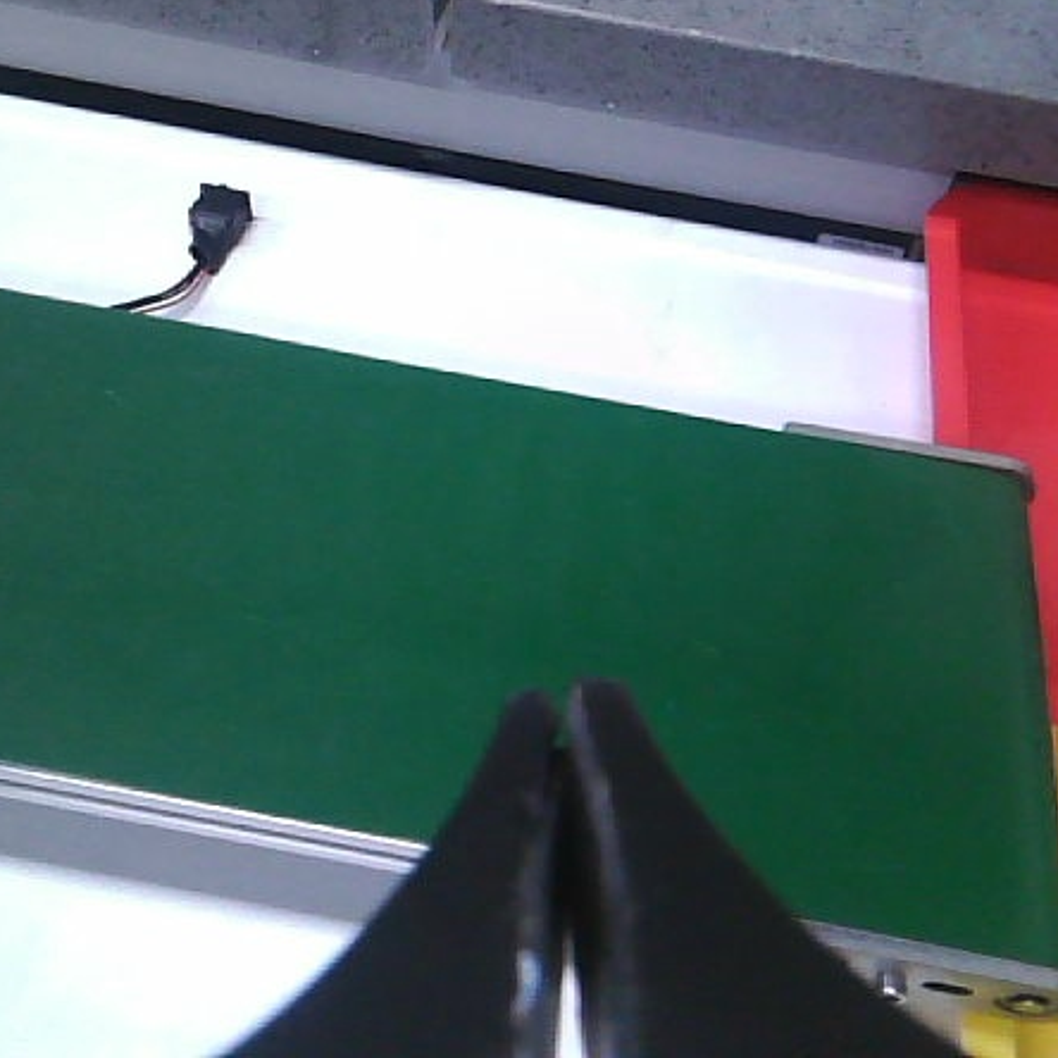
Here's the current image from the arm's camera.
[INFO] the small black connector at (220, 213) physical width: 2.4 centimeters
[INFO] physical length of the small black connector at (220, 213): 3.5 centimeters
